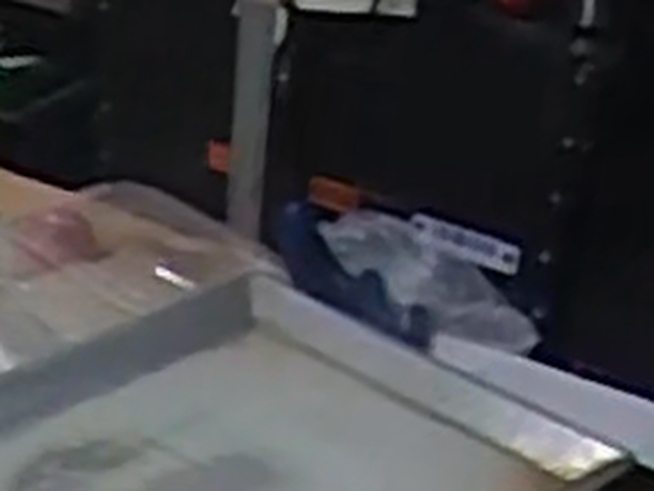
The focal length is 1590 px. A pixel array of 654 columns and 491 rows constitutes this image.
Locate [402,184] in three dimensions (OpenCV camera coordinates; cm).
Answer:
(4.8, -4.0, 108.8)

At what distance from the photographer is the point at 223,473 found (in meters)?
0.778

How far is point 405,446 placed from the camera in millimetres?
778

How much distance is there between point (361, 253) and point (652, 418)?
219 mm

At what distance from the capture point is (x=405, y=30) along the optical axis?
1.057 metres

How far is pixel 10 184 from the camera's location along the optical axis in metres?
1.228

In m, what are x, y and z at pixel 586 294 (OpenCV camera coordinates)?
(0.164, 0.033, 1.072)

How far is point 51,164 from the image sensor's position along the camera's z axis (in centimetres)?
125.1

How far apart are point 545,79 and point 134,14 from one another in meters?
0.281

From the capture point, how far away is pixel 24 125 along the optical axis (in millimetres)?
1252

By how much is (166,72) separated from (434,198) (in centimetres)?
22.0

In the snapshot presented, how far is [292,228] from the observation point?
1070 mm

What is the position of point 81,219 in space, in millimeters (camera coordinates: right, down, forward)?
(-162, -18, 1055)

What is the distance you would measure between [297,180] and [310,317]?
203 millimetres

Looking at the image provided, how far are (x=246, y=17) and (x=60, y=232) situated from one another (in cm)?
19.3

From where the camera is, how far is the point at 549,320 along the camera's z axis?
108.1 centimetres

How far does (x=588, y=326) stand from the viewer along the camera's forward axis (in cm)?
104.1
